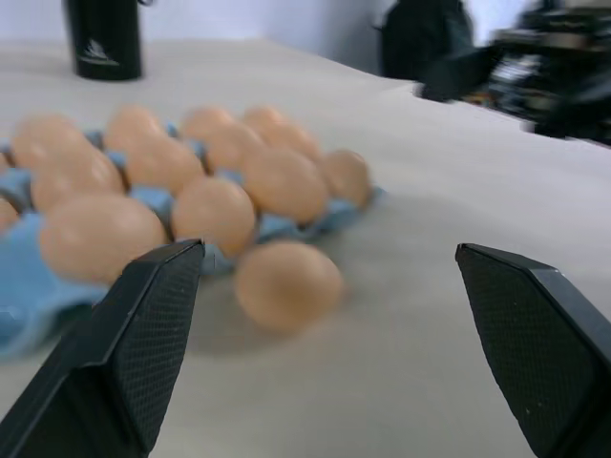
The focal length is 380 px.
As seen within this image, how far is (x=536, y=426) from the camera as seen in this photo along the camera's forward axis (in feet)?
0.227

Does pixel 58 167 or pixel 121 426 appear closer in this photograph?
pixel 121 426

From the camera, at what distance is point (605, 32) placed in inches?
8.22

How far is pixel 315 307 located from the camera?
167 millimetres

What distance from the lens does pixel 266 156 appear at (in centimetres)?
21.0

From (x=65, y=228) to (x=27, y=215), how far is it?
0.032 m

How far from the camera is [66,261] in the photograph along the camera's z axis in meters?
0.144

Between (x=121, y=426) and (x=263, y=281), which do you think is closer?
(x=121, y=426)

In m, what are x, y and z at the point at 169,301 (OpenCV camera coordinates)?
(-0.027, 0.015, 0.077)

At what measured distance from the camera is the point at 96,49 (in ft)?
1.419

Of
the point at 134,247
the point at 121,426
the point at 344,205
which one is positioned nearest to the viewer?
the point at 121,426

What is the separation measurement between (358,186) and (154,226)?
0.125 m

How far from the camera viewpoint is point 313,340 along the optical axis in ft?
0.561

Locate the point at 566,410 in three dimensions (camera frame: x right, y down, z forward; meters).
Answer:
(0.044, 0.030, 0.062)

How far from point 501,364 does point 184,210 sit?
145 millimetres

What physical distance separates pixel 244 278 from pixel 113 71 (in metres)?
0.418

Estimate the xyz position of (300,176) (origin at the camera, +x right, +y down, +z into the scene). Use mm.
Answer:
(-2, -29, 206)

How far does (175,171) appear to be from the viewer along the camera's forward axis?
200mm

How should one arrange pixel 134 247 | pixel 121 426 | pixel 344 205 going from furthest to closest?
1. pixel 344 205
2. pixel 134 247
3. pixel 121 426

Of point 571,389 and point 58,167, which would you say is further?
point 58,167

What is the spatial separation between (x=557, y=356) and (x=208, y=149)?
206 millimetres

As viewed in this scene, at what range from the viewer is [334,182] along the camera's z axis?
0.231 meters

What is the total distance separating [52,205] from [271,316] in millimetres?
114
